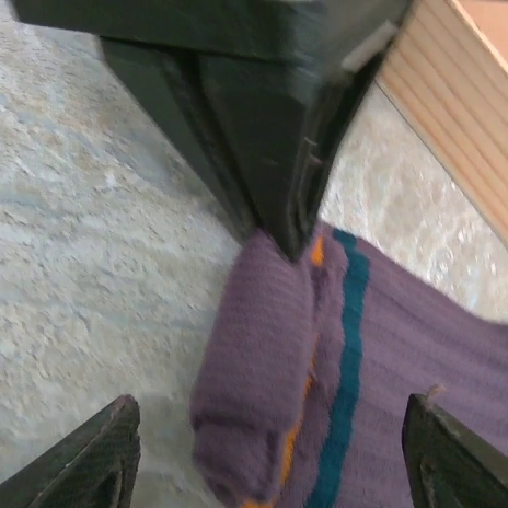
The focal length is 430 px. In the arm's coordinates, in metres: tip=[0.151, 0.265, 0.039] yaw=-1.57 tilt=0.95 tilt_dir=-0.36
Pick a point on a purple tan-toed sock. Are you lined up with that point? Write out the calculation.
Purple tan-toed sock: pixel (288, 457)
Where the gripper would land, going straight down: (247, 423)
Offset right in the picture ≈ 0.018 m
Offset up in the picture ≈ -0.008 m
Picture right, in the arm's axes = (cos(yaw), sin(yaw)) = (cos(-1.57), sin(-1.57)) = (0.001, -1.000)
Picture up, in the arm's axes = (-sin(yaw), cos(yaw)) = (1.000, 0.001)
Move = offset right × picture right + offset up × picture up = 0.018 × (0.001, -1.000) + (-0.008) × (1.000, 0.001) = (-0.008, -0.018) m
New position = tip + move = (0.151, 0.265) + (-0.008, -0.018) = (0.143, 0.247) m
Distance to move = √((-0.008)² + (-0.018)²) = 0.01970 m
Lined up (within 0.02 m)? 0.01970 < 0.02, so yes
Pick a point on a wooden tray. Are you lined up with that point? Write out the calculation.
Wooden tray: pixel (500, 82)
Where the gripper would land, going straight down: (247, 423)
Offset right in the picture ≈ 0.105 m
Offset up in the picture ≈ 0.138 m
Picture right, in the arm's axes = (cos(yaw), sin(yaw)) = (cos(-1.57), sin(-1.57)) = (0.001, -1.000)
Picture up, in the arm's axes = (-sin(yaw), cos(yaw)) = (1.000, 0.001)
Move = offset right × picture right + offset up × picture up = 0.105 × (0.001, -1.000) + 0.138 × (1.000, 0.001) = (0.138, -0.105) m
New position = tip + move = (0.151, 0.265) + (0.138, -0.105) = (0.289, 0.160) m
Distance to move = √(0.138² + (-0.105)²) = 0.173 m
Lined up (within 0.02 m)? 0.173 ≥ 0.02, so no
